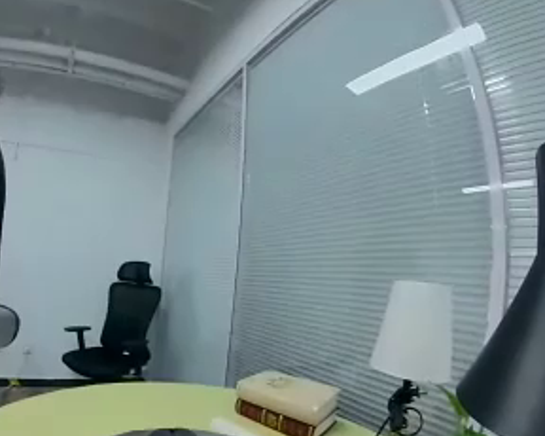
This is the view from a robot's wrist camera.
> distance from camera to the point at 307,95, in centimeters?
133.3
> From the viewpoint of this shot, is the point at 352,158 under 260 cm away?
yes
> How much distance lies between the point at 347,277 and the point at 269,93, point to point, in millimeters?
1051
